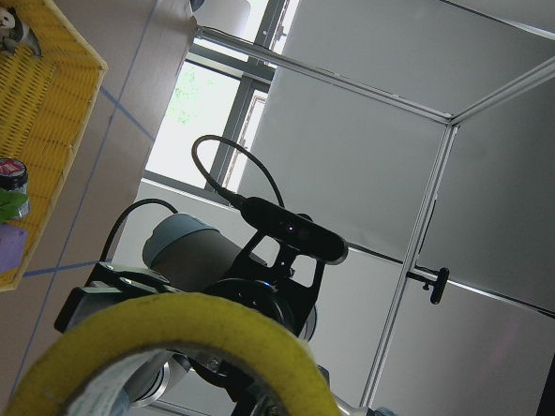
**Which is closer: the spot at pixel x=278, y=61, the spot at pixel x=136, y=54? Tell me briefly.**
the spot at pixel x=136, y=54

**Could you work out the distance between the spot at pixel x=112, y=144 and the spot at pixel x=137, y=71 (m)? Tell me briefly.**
0.188 m or so.

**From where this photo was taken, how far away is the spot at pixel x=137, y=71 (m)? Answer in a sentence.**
It's about 1.067 m away.

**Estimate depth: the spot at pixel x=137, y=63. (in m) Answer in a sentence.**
I'd estimate 1.051 m.

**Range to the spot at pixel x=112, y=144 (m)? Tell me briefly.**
Estimated at 1.072 m.

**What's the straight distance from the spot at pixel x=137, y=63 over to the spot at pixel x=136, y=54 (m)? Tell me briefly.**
Close to 0.027 m.

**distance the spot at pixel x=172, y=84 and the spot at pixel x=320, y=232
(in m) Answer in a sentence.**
That's roughly 1.180 m.

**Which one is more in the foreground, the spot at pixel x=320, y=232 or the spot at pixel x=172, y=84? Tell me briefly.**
The spot at pixel x=320, y=232, it seems.

